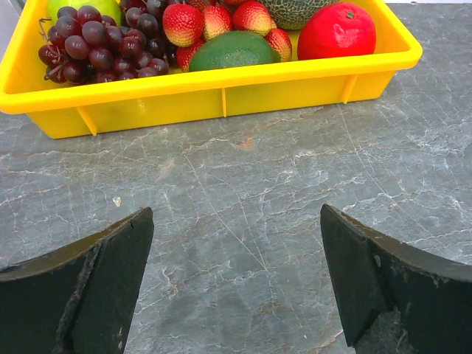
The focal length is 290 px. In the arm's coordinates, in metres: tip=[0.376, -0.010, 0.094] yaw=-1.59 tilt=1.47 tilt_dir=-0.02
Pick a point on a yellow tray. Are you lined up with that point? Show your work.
Yellow tray: pixel (64, 110)
Where the gripper would land if lowered vertically: (238, 266)
Offset right in the picture ~ -0.147 m
Offset up in the picture ~ 0.117 m
Picture right, in the arm's axes = (cos(yaw), sin(yaw)) = (cos(-1.59), sin(-1.59)) = (-0.019, -1.000)
Picture up, in the arm's axes = (-sin(yaw), cos(yaw)) = (1.000, -0.019)
Move = offset right * picture right + offset up * picture up = -0.147 * (-0.019, -1.000) + 0.117 * (1.000, -0.019) = (0.120, 0.145) m
New position = tip + move = (0.376, -0.010) + (0.120, 0.145) = (0.496, 0.135) m
Distance to move = sqrt(0.120**2 + 0.145**2) = 0.188 m
Lined up (within 0.02 m)? 0.188 >= 0.02, so no
